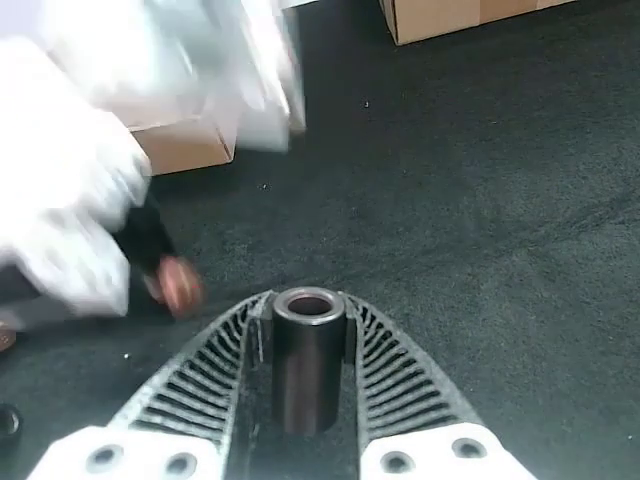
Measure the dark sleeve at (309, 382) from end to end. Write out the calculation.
True size ≈ 4.2 cm
Edge pixels: (309, 287), (309, 435)
Size in pixels = 435 - 287 = 148 px
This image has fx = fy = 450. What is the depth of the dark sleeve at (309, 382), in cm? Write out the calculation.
Depth = focal length * true size / size in pixels = 450 * 4.2 / 148 = 12.8 cm
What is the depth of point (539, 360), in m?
0.19
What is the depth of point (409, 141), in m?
0.29
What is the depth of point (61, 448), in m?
0.07
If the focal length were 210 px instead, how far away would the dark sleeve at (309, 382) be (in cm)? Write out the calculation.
Depth = focal length * true size / size in pixels = 210 * 4.2 / 148 = 6.0 cm
